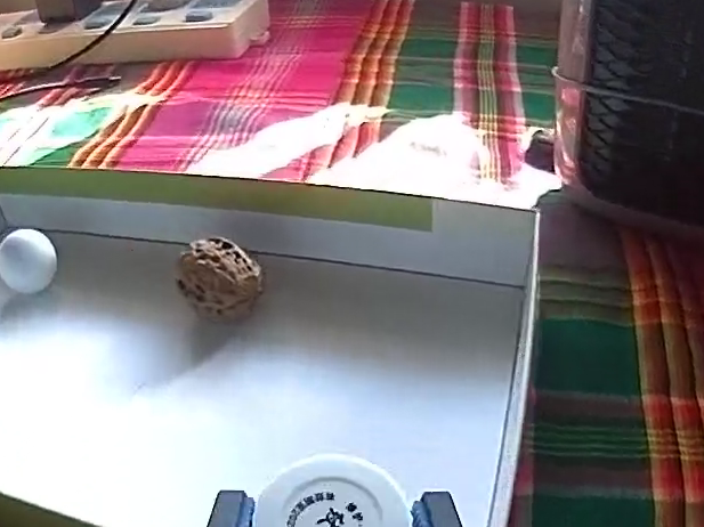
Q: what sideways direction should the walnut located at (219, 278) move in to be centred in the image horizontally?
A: right
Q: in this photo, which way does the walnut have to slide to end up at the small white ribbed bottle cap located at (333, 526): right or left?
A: right
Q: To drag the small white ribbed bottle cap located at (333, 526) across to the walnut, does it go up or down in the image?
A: up
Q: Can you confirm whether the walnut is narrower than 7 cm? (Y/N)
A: Y
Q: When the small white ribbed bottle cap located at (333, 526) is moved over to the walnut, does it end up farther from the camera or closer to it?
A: farther
